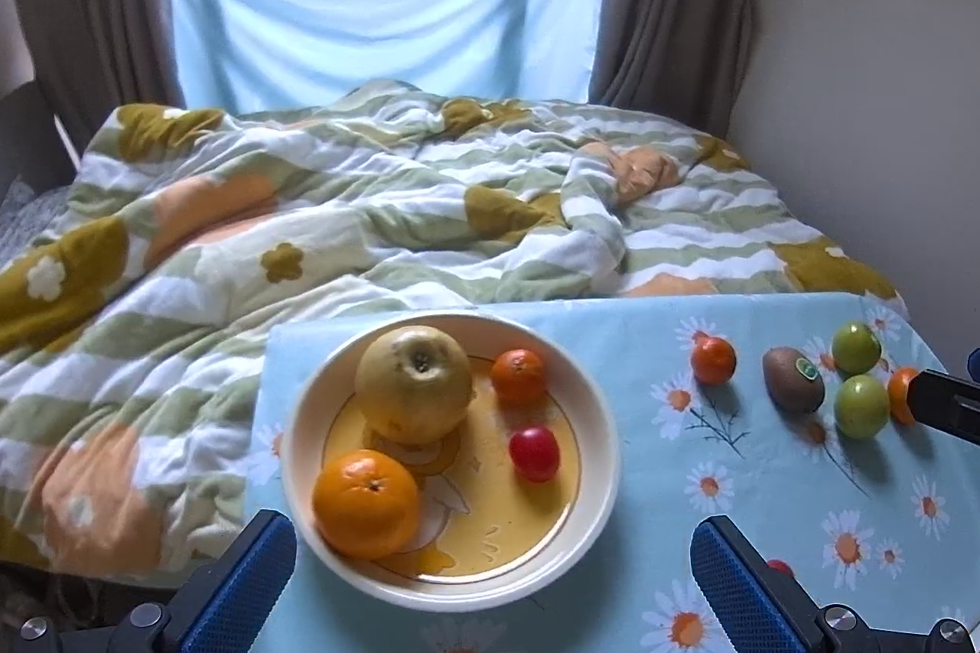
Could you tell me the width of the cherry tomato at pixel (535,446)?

29 mm

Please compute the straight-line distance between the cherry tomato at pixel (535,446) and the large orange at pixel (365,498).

104 mm

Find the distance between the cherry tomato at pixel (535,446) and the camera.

273 mm

